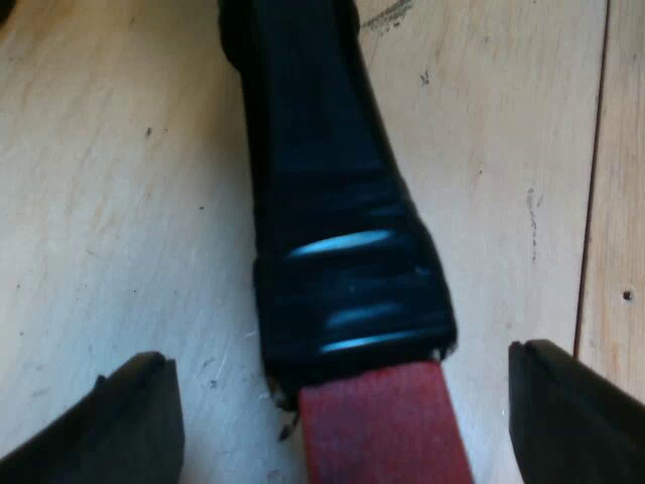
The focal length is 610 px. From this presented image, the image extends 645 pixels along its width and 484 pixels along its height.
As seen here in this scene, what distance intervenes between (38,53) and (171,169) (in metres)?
0.08

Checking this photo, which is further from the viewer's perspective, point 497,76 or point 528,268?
point 497,76

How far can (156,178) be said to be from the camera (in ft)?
0.77

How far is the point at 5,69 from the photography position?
0.827ft

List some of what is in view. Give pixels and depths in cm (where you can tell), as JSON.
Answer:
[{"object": "handle", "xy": [323, 201]}, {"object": "wooden table", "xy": [101, 151], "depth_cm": 23.9}]

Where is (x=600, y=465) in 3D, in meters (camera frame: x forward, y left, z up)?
(0.087, -0.038, -0.029)

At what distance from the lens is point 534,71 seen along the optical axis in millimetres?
258

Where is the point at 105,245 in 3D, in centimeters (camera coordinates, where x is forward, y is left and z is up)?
(22.6, 8.3, 0.4)

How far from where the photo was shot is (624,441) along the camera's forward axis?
81mm

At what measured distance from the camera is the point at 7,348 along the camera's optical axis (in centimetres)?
21.1

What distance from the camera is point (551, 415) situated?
0.335ft

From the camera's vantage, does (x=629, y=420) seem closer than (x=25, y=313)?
Yes

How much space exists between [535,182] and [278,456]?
0.14 m

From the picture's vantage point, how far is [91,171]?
236 mm

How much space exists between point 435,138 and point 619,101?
0.08 m

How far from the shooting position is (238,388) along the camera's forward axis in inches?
8.19

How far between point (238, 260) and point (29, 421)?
0.09 metres

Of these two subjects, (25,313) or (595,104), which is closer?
(25,313)
